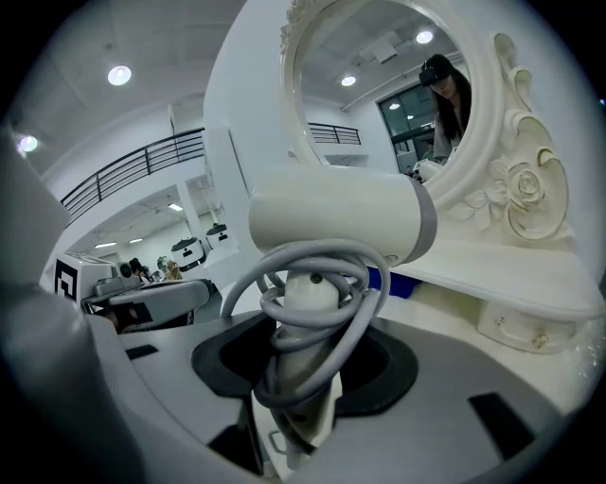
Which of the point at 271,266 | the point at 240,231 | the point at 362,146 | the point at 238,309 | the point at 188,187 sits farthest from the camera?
the point at 362,146

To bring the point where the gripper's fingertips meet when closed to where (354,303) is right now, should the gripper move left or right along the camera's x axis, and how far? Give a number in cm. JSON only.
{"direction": "right", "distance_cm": 3.8}

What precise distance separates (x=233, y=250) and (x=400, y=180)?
1.497 m

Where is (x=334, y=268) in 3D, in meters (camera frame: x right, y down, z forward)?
(0.018, 0.017, 0.085)

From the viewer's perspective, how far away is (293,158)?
1.526 ft

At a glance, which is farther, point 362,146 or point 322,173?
point 362,146

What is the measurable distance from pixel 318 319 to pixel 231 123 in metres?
1.505

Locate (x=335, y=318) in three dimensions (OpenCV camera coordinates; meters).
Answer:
(0.018, 0.045, 0.077)

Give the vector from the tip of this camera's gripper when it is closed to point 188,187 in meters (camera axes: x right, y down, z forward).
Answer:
(-2.812, -1.373, 2.701)

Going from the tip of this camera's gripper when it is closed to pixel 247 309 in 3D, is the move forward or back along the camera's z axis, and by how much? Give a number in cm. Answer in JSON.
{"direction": "forward", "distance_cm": 25.4}

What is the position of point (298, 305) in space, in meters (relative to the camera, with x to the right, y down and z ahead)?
(-0.004, 0.040, 0.084)

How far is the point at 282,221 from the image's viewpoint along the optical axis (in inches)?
3.68

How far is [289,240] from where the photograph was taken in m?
0.094

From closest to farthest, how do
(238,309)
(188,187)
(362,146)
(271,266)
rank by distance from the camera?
(271,266) < (238,309) < (188,187) < (362,146)

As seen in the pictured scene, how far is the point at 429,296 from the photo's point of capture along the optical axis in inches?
8.62

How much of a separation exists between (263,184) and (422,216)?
11.6cm

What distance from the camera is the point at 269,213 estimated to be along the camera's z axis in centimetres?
9.4

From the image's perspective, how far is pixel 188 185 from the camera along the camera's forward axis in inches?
109.69

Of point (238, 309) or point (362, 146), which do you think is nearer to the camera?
point (238, 309)

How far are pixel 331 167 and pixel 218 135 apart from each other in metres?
1.502

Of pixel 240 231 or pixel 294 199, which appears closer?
pixel 294 199

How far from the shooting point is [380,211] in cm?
8.5

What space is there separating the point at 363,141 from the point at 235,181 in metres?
5.548

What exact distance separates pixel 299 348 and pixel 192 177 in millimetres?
3891

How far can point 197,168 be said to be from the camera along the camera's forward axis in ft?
8.582

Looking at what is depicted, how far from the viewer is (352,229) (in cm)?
8.8

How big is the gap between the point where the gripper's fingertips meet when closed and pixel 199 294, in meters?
0.098
